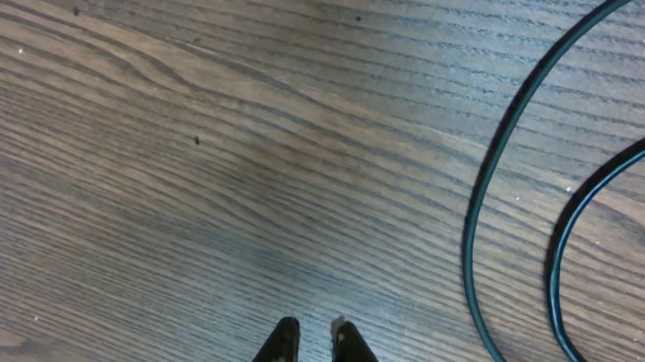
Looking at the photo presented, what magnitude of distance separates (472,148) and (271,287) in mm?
104

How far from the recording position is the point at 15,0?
0.170 m

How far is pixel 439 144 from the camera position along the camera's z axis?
0.539 ft

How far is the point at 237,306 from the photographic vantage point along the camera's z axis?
0.188 metres

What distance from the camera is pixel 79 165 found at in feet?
0.596

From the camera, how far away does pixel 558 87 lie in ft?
0.510

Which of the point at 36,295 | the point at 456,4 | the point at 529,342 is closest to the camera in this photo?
the point at 456,4

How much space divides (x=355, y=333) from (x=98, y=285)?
159 millimetres

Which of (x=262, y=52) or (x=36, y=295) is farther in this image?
(x=36, y=295)

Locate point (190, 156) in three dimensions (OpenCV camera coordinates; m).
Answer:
(-0.056, -0.010, 0.176)

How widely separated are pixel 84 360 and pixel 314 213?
14.3 centimetres

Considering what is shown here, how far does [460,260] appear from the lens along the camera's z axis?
173mm

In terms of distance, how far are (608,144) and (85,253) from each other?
229mm

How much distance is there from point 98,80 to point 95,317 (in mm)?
113

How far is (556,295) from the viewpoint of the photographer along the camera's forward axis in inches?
6.74

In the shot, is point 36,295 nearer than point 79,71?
No

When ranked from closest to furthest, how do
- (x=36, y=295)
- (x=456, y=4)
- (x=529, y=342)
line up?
(x=456, y=4) < (x=529, y=342) < (x=36, y=295)

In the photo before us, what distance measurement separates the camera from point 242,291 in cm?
18.6

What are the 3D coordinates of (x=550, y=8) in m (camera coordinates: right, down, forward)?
(0.083, -0.063, 0.151)

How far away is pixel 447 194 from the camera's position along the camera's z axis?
0.168 m

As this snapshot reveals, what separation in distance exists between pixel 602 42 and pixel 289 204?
13.4 centimetres

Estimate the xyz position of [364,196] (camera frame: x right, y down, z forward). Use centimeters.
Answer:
(1.7, 0.7, 17.2)

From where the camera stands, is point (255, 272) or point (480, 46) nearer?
point (480, 46)
